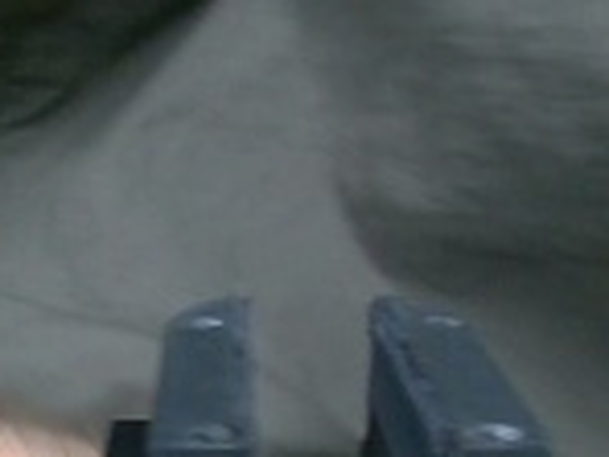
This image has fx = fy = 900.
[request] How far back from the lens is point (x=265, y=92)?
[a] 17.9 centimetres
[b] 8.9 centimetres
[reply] [a] 17.9 centimetres
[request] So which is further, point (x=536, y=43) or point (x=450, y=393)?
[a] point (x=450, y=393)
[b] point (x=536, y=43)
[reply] [b] point (x=536, y=43)
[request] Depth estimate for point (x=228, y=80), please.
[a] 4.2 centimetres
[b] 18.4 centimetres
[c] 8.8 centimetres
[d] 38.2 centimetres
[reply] [b] 18.4 centimetres
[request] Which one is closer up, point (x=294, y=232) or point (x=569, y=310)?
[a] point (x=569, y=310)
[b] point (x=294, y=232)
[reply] [a] point (x=569, y=310)
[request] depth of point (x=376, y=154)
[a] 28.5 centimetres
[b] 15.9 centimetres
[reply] [b] 15.9 centimetres
